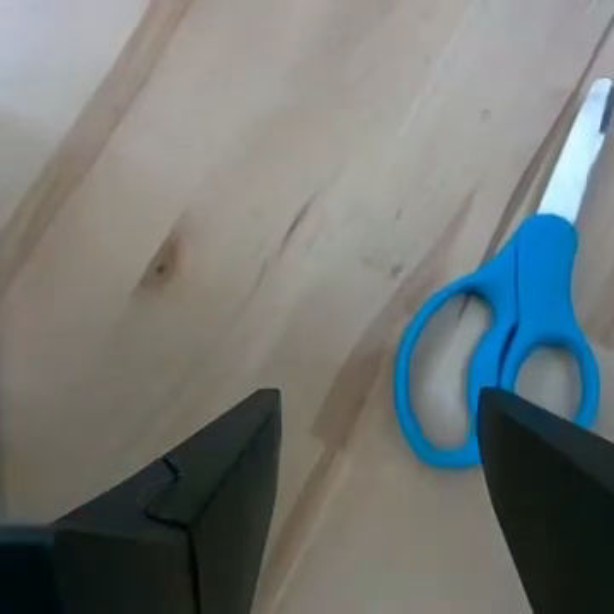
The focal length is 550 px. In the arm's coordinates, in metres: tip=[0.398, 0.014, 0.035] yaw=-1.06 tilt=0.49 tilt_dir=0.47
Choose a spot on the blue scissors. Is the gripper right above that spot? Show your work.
Blue scissors: at (522, 280)
Spot straight below the gripper: (363, 403)
Offset right in the image ≈ 0.046 m
Offset up in the image ≈ 0.035 m
Image right, in the arm's axes = (cos(yaw), sin(yaw)) = (cos(-1.06), sin(-1.06)) = (0.489, -0.872)
Image up, in the arm's axes = (-sin(yaw), cos(yaw)) = (0.872, 0.489)
Move = offset right * image right + offset up * image up = 0.046 * (0.489, -0.872) + 0.035 * (0.872, 0.489) = (0.053, -0.023) m
New position = tip + move = (0.398, 0.014) + (0.053, -0.023) = (0.451, -0.009) m
Length of the move = sqrt(0.053^2 + (-0.023)^2) = 0.058 m
Lined up (within 0.02 m)? 0.058 >= 0.02, so no
